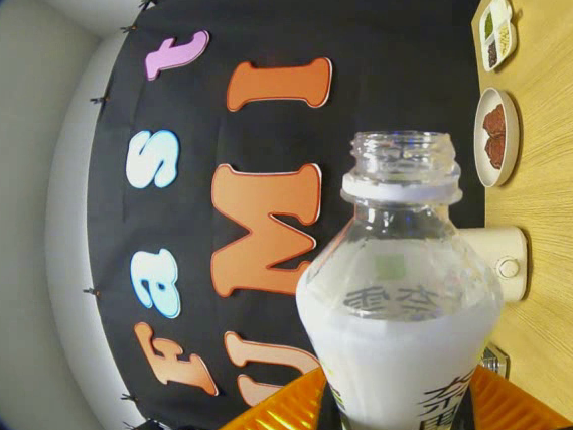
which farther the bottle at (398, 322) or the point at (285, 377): The point at (285, 377).
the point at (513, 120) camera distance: 0.40m.
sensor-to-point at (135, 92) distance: 1.06m.
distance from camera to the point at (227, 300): 0.86m.
